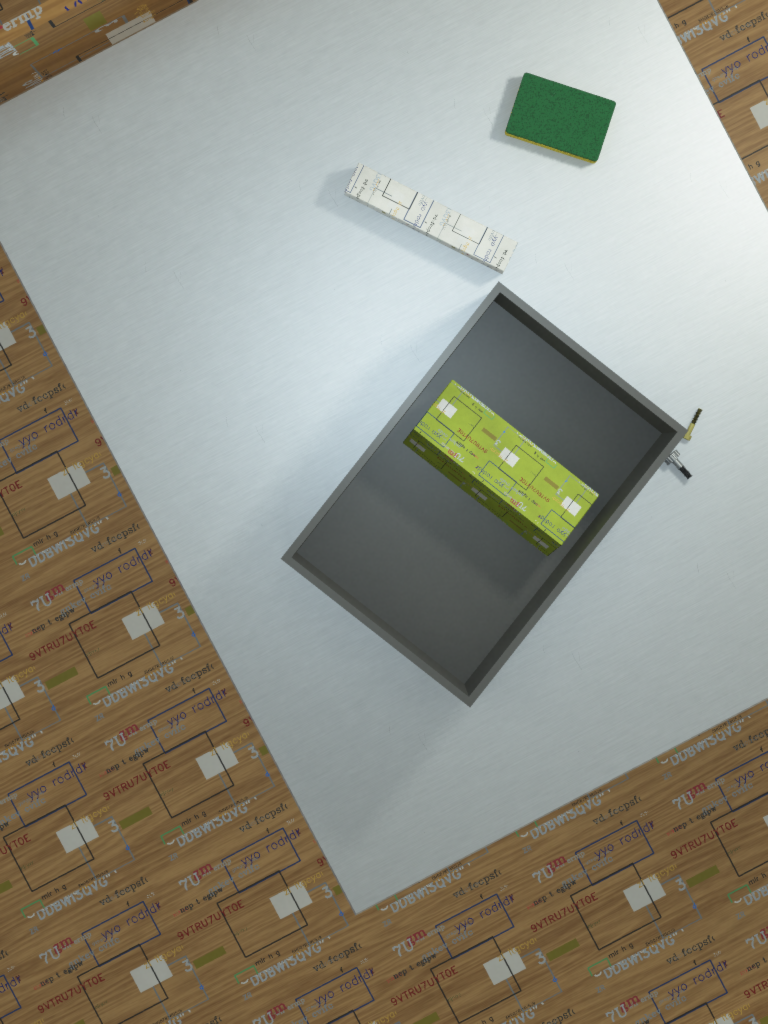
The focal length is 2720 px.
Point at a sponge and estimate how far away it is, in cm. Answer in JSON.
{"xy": [560, 118], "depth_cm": 306.7}
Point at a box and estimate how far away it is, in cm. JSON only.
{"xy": [501, 468], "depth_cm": 302.2}
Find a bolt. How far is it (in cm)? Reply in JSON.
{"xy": [677, 463], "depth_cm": 309.1}
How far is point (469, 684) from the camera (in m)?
3.04
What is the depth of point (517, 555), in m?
3.10
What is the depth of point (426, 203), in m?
3.06
